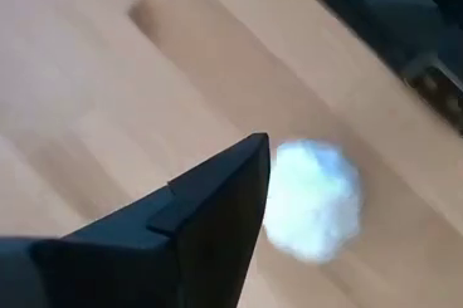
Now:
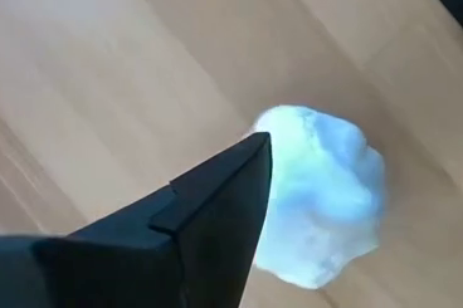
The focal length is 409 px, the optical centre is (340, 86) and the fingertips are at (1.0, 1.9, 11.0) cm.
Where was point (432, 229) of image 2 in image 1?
[400, 220]
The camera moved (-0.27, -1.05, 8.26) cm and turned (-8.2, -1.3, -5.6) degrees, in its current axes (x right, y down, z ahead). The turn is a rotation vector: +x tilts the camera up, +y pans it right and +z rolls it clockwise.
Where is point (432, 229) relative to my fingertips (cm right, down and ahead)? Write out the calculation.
In image 1: (400, 220)
Lens distortion: small
Without the rotation = (400, 220) rotated by (8.2, 1.3, 5.6) degrees = (397, 163)
Shift in y = 163 − 229 = -66 px
Pixels from centre = 163 − 86 = 77 px
Depth = (focal length × move down − pixels from centre × move ahead) / shift = (409 × (-1.05) − 77 × 8.26) / (-66) = (-429.45 − 636.02) / (-66) = -1065.47 / (-66) = 16.1 cm
Right of the camera = (x − centre x) × depth / focal length = (432 − 340) × 16.1 / 409 = 3.6 cm
Down from the camera = (y − centre y) × depth / focal length = (229 − 86) × 16.1 / 409 = 5.6 cm
From the fingertips = (right, down, depth) − fingertips = (3.6, 5.6, 16.1) − (1.0, 1.9, 11.0) = (2.6, 3.7, 5.1) cm
Would closing now pinch that exact spot? no
